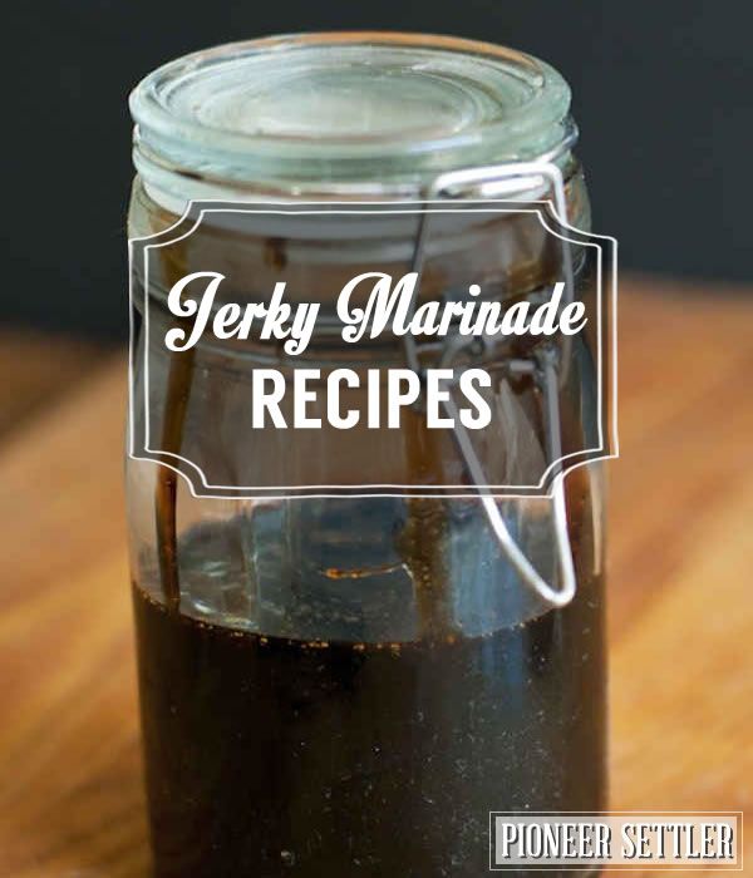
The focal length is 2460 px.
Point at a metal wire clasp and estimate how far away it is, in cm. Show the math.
Position in the image: (539, 369)
Opposite edges: (493, 166), (546, 602)
Size in pixels = sqrt((546 - 493)^2 + (602 - 166)^2) = 439 px
Actual size ≈ 9.6 cm
Distance from the camera = focal length * actual size / size in pixels = 2460 * 9.6 / 439 = 53.8 cm
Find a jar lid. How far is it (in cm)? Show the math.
Position in the image: (341, 112)
Opposite edges: (138, 123), (567, 100)
Size in pixels = sqrt((567 - 138)^2 + (123 - 100)^2) = 430 px
Actual size ≈ 9.3 cm
Distance from the camera = focal length * actual size / size in pixels = 2460 * 9.3 / 430 = 53.2 cm
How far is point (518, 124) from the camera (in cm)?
51.2
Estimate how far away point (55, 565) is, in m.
0.75
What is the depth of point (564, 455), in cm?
55.3
